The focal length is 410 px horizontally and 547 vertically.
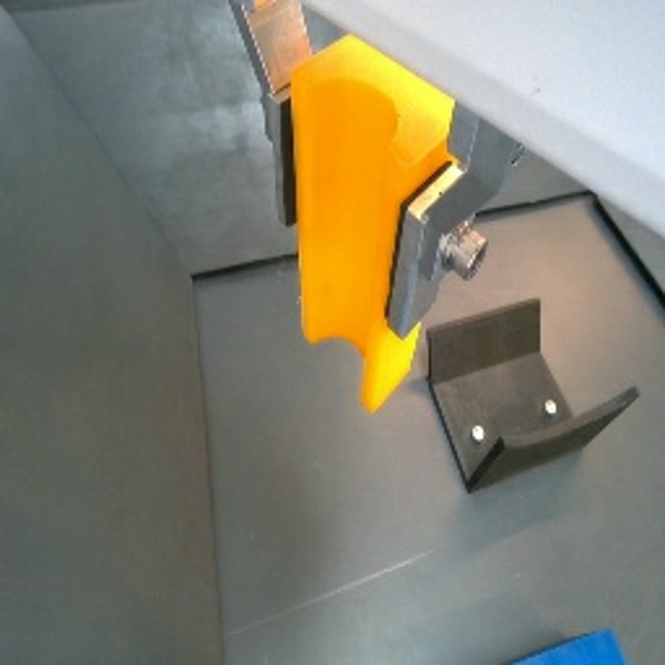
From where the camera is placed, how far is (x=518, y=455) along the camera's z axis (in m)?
0.309

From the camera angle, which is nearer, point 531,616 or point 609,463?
point 531,616

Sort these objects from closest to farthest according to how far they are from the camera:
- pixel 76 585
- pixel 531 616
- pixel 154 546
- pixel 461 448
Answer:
pixel 76 585
pixel 154 546
pixel 531 616
pixel 461 448

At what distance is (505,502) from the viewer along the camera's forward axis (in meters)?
0.339

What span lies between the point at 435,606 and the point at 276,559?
0.400ft

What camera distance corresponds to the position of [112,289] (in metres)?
0.324

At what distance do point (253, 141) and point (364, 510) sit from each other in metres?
0.287

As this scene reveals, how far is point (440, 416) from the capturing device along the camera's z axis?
0.369 meters

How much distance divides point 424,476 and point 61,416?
0.889ft

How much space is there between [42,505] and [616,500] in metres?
0.426

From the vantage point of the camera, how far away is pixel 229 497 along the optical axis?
329 millimetres

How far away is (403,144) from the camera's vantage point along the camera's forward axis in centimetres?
10.8

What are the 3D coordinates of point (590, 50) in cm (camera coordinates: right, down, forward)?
(3.8, -3.1, 5.8)

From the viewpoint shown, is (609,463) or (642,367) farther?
(642,367)

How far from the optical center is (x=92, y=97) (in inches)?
14.80

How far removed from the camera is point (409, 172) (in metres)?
0.106

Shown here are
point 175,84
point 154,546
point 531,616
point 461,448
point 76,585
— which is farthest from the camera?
point 175,84

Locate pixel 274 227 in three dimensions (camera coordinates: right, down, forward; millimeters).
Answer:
(-53, -85, 426)

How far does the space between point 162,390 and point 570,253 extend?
1.491ft

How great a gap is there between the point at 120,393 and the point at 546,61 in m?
0.299

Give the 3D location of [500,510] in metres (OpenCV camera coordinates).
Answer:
(0.146, 0.109, 0.336)

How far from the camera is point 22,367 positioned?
24.3 cm
